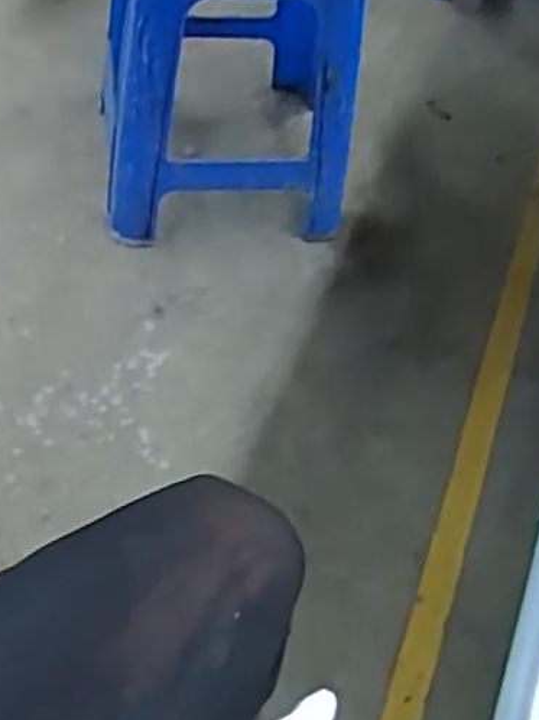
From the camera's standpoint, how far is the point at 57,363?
113.5 cm

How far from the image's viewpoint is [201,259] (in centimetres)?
122.1

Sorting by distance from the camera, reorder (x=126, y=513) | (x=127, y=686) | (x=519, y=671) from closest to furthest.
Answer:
(x=127, y=686)
(x=126, y=513)
(x=519, y=671)

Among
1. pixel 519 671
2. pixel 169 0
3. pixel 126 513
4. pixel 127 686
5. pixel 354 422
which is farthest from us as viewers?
pixel 354 422

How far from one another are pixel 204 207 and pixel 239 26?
27.7 centimetres

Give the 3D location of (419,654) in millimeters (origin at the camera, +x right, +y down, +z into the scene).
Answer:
(163, 320, 991)

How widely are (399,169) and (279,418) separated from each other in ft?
1.440

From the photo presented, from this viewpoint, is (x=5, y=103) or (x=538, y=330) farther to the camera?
(x=5, y=103)

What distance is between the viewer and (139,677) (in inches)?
17.11

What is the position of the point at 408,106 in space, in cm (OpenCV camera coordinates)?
(20.9, -38.2, 138.0)

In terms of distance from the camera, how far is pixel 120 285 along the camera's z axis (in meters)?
1.217

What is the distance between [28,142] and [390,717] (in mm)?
923

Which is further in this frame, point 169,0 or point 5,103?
point 5,103

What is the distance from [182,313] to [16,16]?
707 mm

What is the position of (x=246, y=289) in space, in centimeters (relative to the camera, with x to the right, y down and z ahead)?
(-3.1, -9.2, 119.5)

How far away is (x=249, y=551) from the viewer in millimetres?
475

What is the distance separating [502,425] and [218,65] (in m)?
0.661

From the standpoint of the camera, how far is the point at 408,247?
126.1 centimetres

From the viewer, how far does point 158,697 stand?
1.440 feet

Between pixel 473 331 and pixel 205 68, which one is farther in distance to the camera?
pixel 205 68

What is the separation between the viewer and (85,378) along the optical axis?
1.134 meters

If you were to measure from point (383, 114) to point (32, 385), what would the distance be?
0.658 metres

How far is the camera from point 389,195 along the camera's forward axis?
1.306 m
